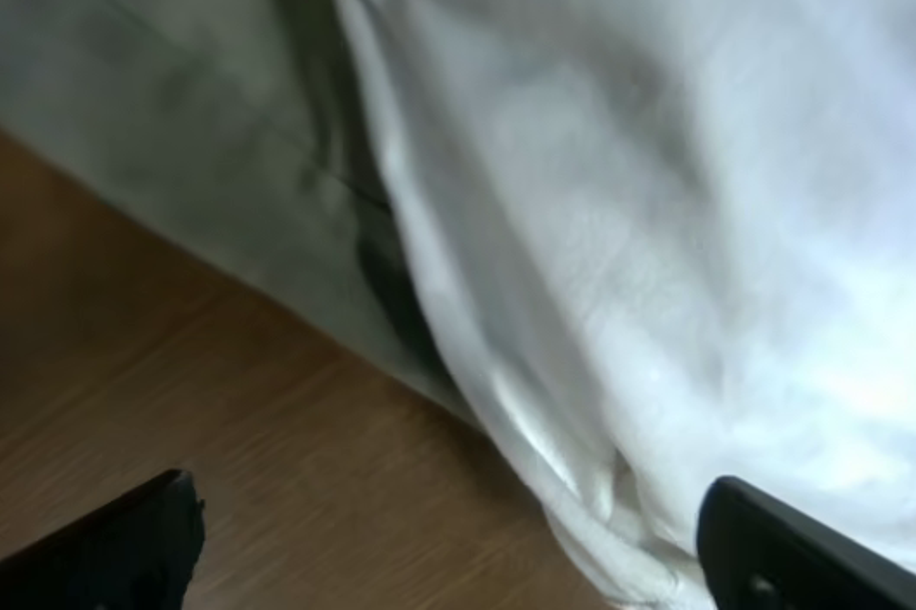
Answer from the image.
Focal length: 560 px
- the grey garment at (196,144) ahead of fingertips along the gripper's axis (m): 0.049
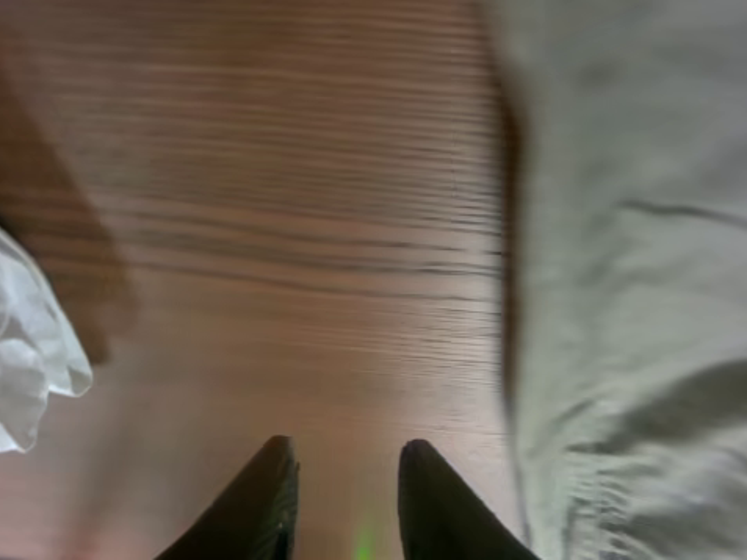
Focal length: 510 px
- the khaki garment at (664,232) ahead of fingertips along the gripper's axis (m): 0.052
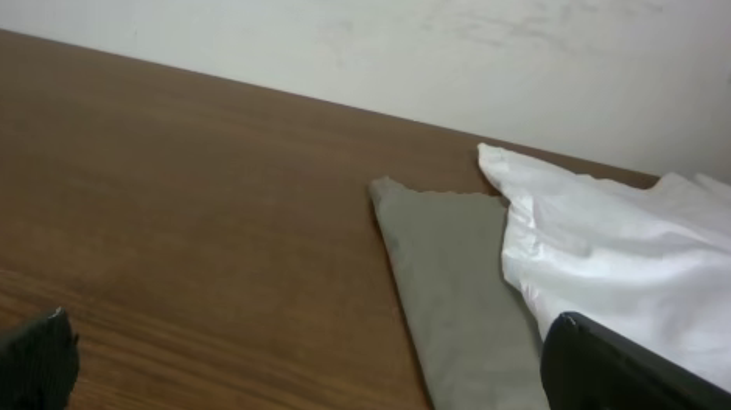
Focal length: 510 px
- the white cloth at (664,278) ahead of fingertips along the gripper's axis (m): 0.223
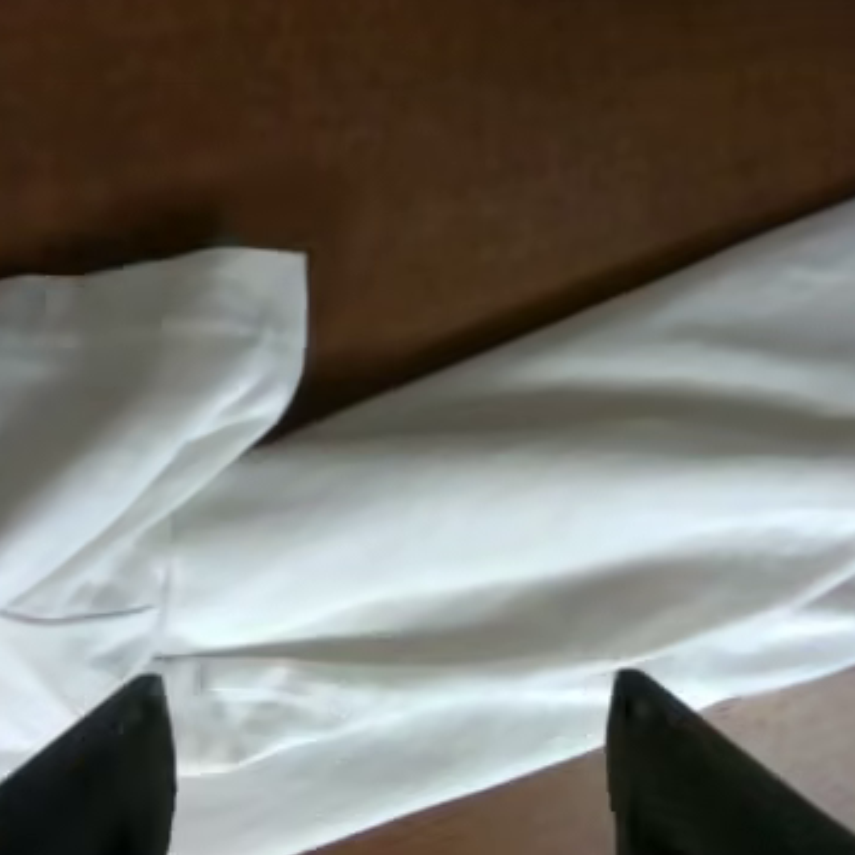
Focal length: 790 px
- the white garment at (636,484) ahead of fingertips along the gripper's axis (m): 0.126
